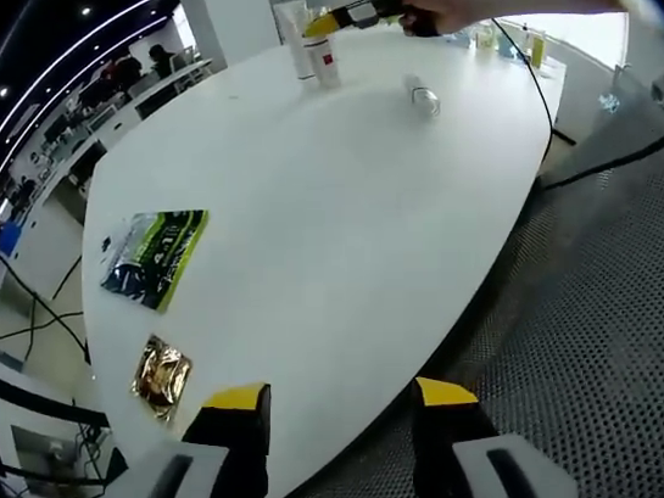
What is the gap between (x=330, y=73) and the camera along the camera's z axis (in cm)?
36.0

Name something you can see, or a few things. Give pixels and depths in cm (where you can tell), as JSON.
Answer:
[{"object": "white desk", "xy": [338, 202], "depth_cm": 22.3}, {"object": "gold sachet", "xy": [161, 376], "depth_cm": 15.6}, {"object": "clear bottle", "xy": [423, 96]}, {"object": "green packet", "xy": [155, 257], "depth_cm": 23.0}]

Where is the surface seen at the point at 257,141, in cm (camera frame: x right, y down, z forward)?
(-10.1, -14.8, 32.1)

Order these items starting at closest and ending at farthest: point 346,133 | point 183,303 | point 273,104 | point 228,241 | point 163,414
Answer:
1. point 163,414
2. point 183,303
3. point 228,241
4. point 346,133
5. point 273,104

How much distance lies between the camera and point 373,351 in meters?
0.147

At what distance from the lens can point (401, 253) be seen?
183mm

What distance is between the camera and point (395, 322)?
0.509 feet

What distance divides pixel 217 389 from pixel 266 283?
88 millimetres

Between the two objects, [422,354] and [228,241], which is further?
[228,241]

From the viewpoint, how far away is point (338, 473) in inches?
4.26

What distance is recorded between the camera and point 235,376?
15.1cm

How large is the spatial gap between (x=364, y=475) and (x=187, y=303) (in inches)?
7.39

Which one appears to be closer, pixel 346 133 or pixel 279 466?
pixel 279 466

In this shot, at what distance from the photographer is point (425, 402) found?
7.9cm

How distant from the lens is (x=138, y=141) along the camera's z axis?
53.9 centimetres

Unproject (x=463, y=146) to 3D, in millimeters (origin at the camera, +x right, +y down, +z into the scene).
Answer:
(147, -118, 248)

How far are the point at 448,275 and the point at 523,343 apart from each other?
7.3 centimetres

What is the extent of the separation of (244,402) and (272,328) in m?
0.085
